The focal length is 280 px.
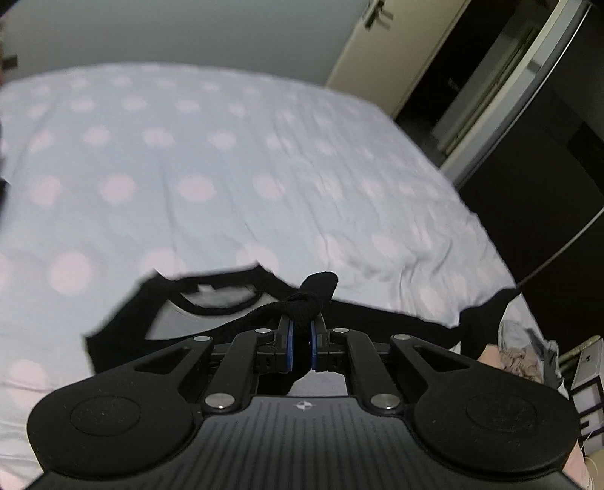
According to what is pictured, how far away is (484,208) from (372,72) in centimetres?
146.2

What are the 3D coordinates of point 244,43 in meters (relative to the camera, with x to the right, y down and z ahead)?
(-0.359, -1.364, 1.401)

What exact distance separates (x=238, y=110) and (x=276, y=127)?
12.4 centimetres

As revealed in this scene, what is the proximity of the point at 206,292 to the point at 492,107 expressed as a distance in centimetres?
232.8

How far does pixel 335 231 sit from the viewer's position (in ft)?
1.784

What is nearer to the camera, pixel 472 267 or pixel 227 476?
pixel 227 476

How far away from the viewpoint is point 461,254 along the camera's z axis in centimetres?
70.0

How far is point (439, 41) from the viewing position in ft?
5.905

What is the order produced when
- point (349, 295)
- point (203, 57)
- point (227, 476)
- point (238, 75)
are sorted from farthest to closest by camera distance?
point (203, 57), point (238, 75), point (349, 295), point (227, 476)

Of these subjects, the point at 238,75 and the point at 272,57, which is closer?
the point at 238,75

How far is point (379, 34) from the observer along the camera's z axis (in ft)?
5.323

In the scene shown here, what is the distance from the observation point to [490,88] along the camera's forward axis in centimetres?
245.6

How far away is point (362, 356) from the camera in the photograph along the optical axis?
0.083m

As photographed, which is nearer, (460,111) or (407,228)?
(407,228)

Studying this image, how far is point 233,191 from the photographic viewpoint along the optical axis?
1.653 ft

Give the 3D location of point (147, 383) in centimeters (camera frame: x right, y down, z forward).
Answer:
(-4.1, 3.5, 6.0)

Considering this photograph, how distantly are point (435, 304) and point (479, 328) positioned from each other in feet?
0.497

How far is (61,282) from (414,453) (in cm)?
42.8

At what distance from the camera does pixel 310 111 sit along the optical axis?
87.3cm

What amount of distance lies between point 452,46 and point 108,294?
368.5cm

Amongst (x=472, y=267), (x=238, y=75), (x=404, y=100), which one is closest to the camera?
(x=472, y=267)

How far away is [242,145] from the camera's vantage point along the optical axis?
1.968ft

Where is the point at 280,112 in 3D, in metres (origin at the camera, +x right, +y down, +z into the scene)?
(-0.061, -0.441, 0.782)
